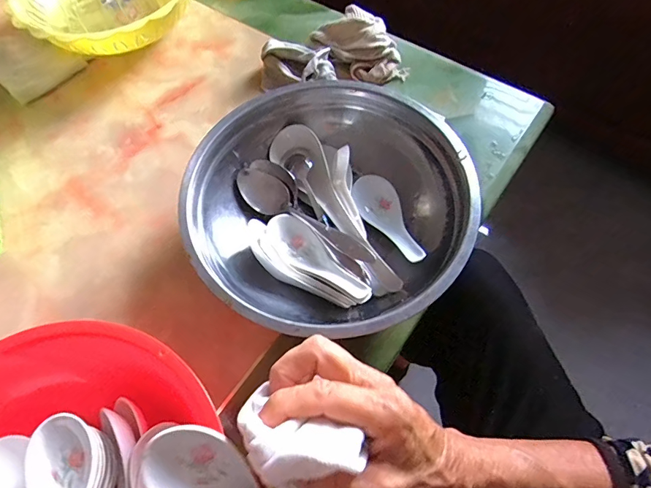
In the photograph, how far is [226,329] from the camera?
0.40 meters

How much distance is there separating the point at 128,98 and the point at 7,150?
0.15 metres

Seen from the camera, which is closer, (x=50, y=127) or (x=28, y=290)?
(x=28, y=290)

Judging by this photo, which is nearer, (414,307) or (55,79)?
(414,307)

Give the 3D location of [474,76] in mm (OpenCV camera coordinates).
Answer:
(182, -205, 535)

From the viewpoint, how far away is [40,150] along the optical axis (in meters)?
0.50

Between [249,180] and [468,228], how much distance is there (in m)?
0.21

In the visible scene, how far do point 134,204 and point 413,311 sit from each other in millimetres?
320

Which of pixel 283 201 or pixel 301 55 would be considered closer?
pixel 283 201

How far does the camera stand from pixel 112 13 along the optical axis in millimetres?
564

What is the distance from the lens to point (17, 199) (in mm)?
471

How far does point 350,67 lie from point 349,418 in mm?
434

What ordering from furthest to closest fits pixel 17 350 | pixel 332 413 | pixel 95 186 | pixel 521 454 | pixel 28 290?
pixel 95 186 > pixel 28 290 > pixel 17 350 > pixel 521 454 > pixel 332 413

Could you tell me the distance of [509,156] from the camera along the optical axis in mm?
482

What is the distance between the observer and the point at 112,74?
552 mm

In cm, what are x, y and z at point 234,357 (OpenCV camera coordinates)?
(-8.4, 10.4, 39.1)

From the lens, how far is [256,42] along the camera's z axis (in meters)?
0.57

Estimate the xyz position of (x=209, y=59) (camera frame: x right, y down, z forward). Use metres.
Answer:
(-0.153, -0.243, 0.563)

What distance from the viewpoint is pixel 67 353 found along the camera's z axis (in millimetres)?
325

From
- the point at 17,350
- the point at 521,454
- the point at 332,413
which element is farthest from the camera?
the point at 17,350

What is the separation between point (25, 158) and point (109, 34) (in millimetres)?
177

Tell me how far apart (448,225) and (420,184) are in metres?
0.05

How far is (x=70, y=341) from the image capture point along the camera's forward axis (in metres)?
0.32
